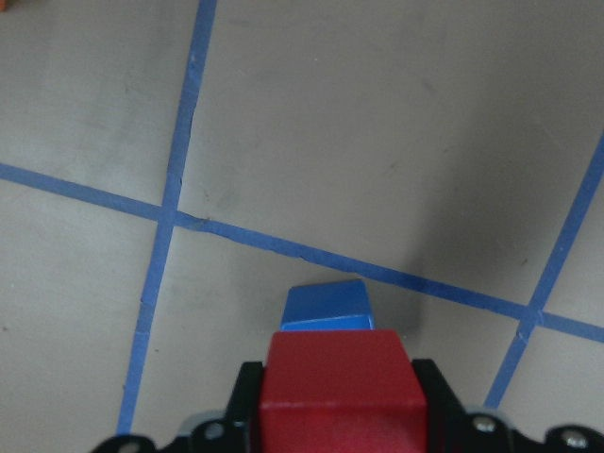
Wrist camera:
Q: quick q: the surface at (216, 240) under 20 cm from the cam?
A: No
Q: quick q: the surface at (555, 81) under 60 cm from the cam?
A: Yes
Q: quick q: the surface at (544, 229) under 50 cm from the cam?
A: Yes
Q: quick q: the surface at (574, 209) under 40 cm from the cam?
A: Yes
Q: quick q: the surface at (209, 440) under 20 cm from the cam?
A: Yes
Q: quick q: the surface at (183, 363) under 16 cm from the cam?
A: No
